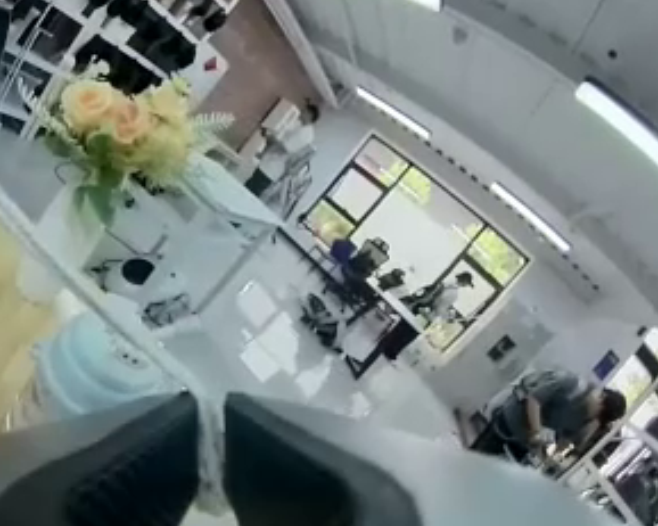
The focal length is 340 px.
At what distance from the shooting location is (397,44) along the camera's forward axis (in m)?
3.491

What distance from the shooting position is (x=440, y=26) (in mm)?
2747

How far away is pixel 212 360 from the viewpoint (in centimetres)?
192.7

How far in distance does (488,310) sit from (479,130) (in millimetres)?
2666

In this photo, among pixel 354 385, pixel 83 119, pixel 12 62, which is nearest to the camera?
pixel 83 119

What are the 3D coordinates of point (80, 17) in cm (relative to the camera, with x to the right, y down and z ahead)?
(-163.6, -174.9, 160.0)

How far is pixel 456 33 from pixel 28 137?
148.14 inches

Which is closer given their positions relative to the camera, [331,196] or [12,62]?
[12,62]

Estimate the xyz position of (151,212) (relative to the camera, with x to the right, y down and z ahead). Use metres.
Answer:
(-0.732, -0.204, 1.282)

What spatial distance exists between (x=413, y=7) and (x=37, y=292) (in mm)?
3558

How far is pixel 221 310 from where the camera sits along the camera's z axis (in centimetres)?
245.1

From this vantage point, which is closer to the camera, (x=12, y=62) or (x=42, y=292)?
(x=42, y=292)

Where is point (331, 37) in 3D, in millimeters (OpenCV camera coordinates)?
(183, -3044, 4194)

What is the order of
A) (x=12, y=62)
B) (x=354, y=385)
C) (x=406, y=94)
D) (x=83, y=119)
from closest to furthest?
(x=83, y=119), (x=12, y=62), (x=354, y=385), (x=406, y=94)

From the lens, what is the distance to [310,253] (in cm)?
541.7

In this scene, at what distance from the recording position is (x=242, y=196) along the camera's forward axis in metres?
1.629

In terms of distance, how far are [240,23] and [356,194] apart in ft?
9.611

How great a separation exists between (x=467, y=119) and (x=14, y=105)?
4662 millimetres

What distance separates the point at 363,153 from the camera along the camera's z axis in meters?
5.220

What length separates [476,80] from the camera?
10.456 ft

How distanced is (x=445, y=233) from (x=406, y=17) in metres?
3.163

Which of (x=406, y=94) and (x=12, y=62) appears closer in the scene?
(x=12, y=62)

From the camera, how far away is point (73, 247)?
301 mm
